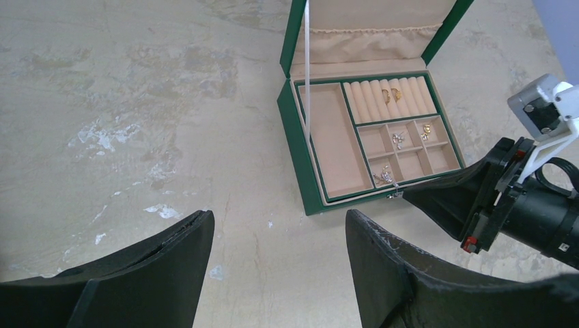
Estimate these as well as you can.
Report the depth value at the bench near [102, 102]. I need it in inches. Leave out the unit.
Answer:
14.1
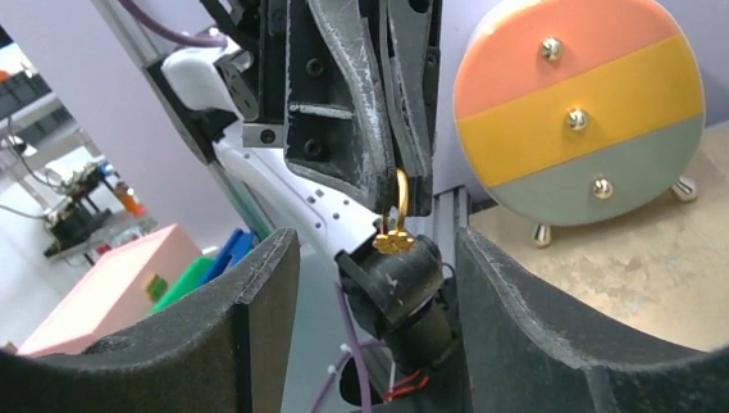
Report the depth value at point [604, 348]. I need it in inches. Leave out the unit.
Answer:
2.7
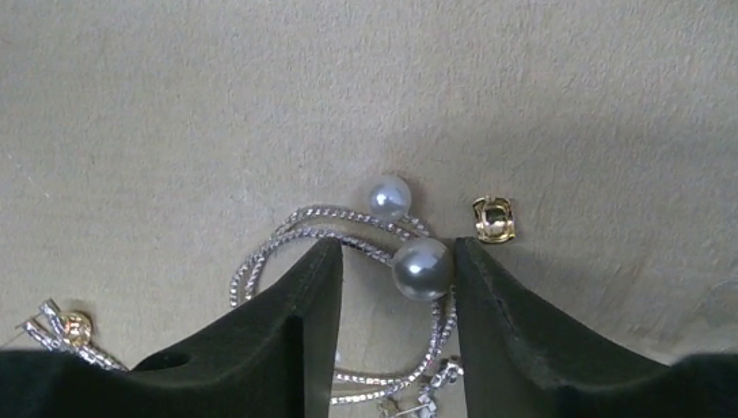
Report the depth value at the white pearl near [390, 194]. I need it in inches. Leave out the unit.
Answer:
5.8
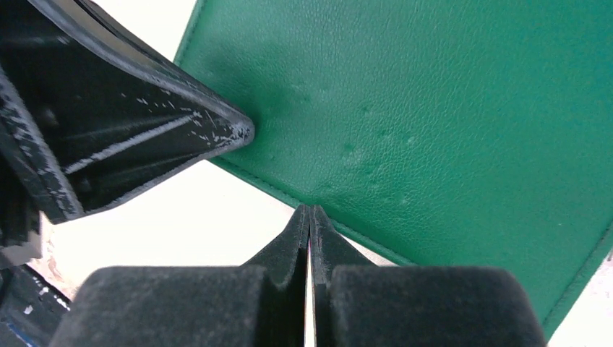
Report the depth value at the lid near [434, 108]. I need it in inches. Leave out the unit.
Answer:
5.5
